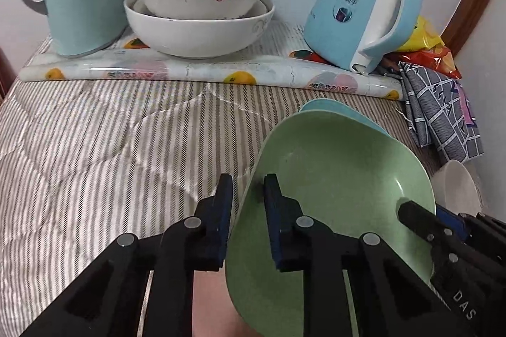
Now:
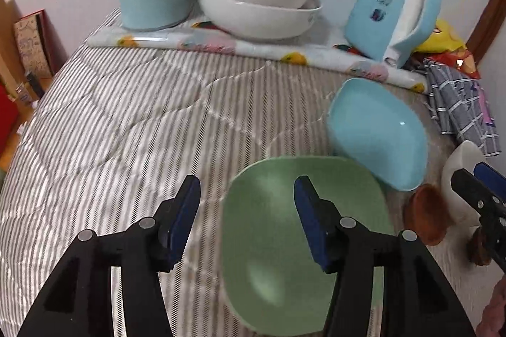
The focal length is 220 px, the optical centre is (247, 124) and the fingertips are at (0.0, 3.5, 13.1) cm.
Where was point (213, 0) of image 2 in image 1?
[139, 18]
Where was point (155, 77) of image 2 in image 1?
[82, 118]
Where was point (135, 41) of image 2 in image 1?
[62, 73]
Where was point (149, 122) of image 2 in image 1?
[76, 177]
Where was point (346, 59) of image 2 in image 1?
[304, 72]
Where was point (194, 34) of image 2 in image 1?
[123, 58]
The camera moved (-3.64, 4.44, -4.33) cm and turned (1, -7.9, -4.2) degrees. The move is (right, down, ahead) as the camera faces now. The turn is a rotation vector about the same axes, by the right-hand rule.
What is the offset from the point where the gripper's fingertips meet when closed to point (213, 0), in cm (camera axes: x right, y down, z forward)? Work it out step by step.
In image 1: (139, 18)
Lens distortion: too large to triangulate
Depth ≈ 24.6 cm
Right of the camera ≈ -4.4 cm
Down from the camera ≈ -15.9 cm
From the fingertips = (right, down, depth) − fingertips = (-4.4, -15.9, 24.6) − (0.0, 3.5, 13.1) = (-4.4, -19.4, 11.5) cm
Between the fingers? no
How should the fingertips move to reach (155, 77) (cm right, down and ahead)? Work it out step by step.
In image 1: (82, 118)
Lens distortion: large, but it has little effect on this depth
With the camera's turn undone = (82, 118) rotated by (-1, 7.9, 4.2) degrees = (126, 112)
Disparity in y = 112 − 77 = 35 px
Pixels from centre = 112 − 124 = -12 px
Depth = (focal length × move down − pixels from centre × move ahead) ÷ disparity = (220 × 4.44 − (-12) × (-4.33)) ÷ 35 = (976.8 − 51.96) ÷ 35 = 924.84 ÷ 35 = 26.4 cm
Right of the camera ≈ -11.9 cm
Down from the camera ≈ -6.1 cm
From the fingertips = (right, down, depth) − fingertips = (-11.9, -6.1, 26.4) − (0.0, 3.5, 13.1) = (-11.9, -9.6, 13.3) cm
Between the fingers? no
